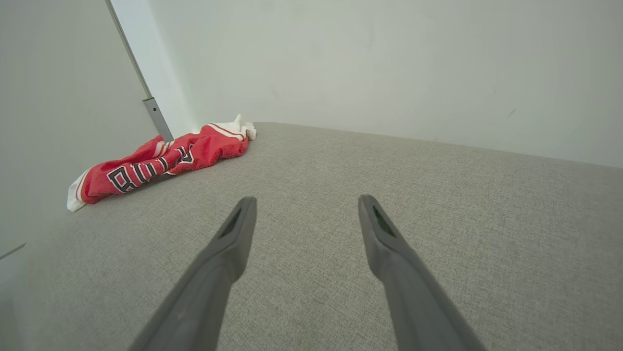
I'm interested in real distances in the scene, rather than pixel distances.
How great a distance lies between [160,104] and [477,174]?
45.88 inches

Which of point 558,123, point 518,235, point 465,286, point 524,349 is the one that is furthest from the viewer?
point 558,123

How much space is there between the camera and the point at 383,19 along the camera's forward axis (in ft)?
1.63

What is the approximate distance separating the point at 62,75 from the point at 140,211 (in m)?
0.84

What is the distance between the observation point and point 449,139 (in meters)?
0.51

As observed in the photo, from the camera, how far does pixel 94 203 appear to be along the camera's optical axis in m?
0.37

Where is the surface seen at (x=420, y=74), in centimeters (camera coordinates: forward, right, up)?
(49.6, 21.0, 19.6)

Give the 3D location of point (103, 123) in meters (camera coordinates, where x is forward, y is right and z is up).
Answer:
(0.908, -0.744, 0.187)

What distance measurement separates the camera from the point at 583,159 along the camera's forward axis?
0.39 metres

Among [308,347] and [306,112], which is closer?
[308,347]

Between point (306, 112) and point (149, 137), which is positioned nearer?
point (306, 112)

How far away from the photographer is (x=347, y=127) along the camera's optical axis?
0.65 meters

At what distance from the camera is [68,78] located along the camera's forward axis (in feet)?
2.69

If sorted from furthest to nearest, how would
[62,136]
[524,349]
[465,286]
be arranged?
1. [62,136]
2. [465,286]
3. [524,349]

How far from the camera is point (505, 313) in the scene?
0.13 meters

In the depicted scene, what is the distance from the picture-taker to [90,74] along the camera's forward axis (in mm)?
861

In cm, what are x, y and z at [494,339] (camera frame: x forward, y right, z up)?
(12.2, 9.8, -8.7)

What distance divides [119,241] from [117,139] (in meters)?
0.86

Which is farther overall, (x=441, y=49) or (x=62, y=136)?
(x=62, y=136)

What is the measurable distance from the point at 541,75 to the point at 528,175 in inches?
10.34

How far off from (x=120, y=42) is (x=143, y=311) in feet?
3.52

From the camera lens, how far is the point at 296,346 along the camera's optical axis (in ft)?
0.47

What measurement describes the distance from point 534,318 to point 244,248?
0.528ft
